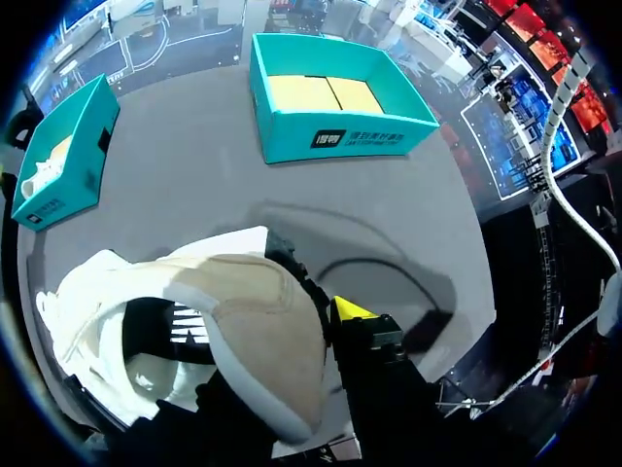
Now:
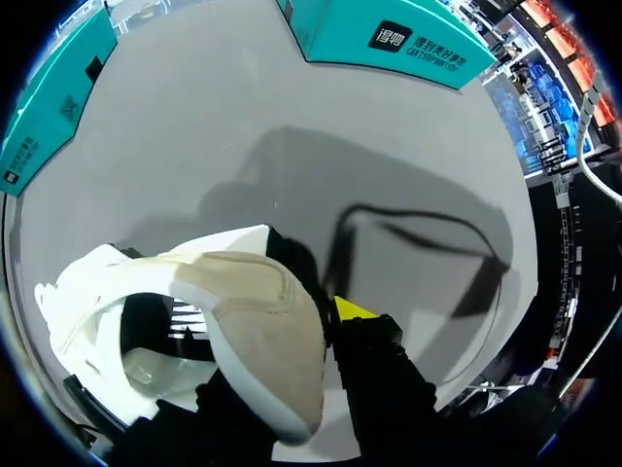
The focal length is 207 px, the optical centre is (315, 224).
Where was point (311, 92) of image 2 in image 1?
[268, 195]
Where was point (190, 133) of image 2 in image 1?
[192, 227]
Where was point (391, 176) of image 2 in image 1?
[320, 254]
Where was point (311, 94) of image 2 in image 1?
[268, 196]
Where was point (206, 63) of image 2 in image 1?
[196, 163]
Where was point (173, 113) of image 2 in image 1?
[178, 208]
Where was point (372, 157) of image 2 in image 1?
[308, 242]
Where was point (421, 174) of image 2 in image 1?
[346, 248]
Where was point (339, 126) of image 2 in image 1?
[286, 222]
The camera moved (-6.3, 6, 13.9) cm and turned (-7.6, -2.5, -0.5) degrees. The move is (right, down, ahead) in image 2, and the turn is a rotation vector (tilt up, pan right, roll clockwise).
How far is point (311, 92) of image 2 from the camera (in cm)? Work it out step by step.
Match in image 1: (268, 195)
Lens distortion: too large to triangulate
Depth: about 21.7 cm
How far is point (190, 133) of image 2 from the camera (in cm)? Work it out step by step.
Match in image 1: (192, 227)
Lens distortion: too large to triangulate
Depth: about 17.8 cm
